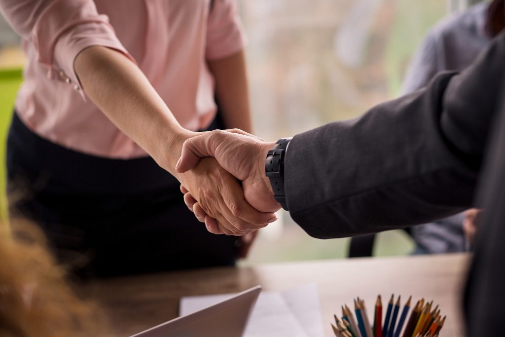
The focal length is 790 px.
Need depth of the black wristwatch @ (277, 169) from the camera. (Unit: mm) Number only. 774
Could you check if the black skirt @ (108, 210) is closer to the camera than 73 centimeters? no
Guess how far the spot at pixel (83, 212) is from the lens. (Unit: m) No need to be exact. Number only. 1.11
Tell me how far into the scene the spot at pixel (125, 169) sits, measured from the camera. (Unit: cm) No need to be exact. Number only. 108
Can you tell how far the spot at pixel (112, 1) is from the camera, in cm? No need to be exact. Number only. 100
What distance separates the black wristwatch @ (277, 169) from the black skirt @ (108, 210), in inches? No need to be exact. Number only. 16
